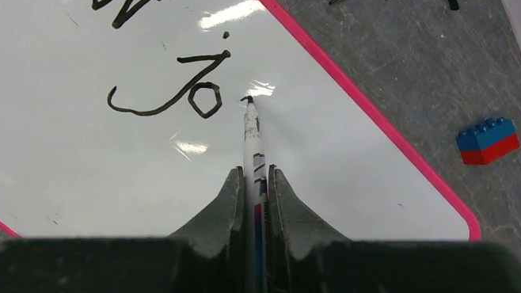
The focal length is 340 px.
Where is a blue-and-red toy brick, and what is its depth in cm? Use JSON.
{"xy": [487, 140], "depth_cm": 42.2}
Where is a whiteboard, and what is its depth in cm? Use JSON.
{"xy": [74, 168], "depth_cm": 23.4}
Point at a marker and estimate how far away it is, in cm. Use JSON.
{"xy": [253, 187], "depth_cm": 11.6}
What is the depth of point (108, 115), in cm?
21.1
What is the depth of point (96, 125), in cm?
21.6
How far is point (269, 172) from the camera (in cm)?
13.4
